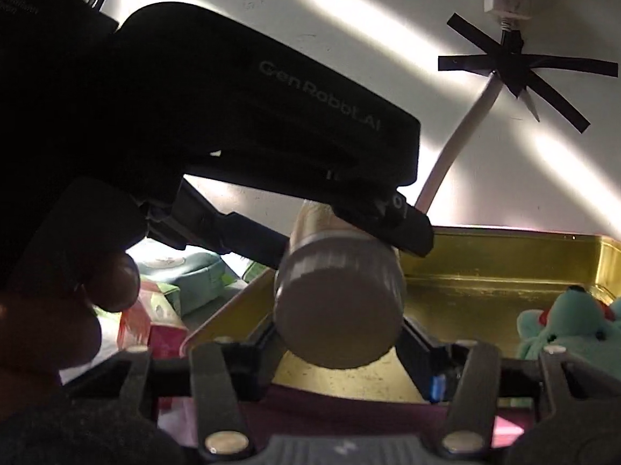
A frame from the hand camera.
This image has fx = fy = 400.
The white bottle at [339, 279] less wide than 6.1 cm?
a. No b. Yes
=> b
